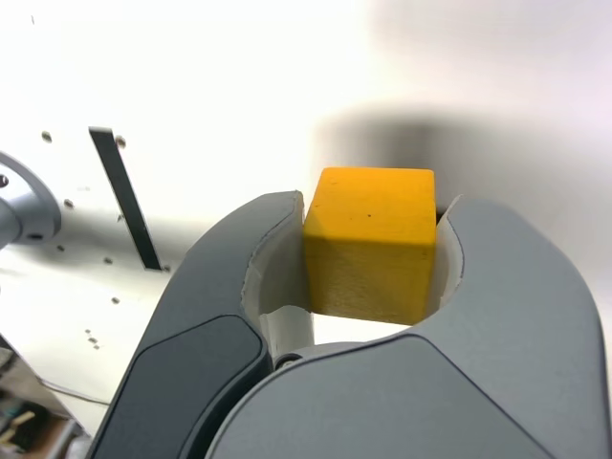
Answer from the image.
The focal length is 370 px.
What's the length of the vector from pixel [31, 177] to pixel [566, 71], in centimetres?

It comes to 39.1 centimetres.

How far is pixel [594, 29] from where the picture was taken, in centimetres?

About 18.3 centimetres.

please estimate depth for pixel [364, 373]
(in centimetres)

About 5.7 centimetres from the camera.

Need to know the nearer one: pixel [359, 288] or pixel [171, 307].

Pixel [171, 307].

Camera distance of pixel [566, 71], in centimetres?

19.6 centimetres or so.

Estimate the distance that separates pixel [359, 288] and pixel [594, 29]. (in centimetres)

Somewhere around 18.6 centimetres.

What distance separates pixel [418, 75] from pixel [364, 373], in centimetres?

19.7 centimetres

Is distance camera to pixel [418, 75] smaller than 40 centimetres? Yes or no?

yes

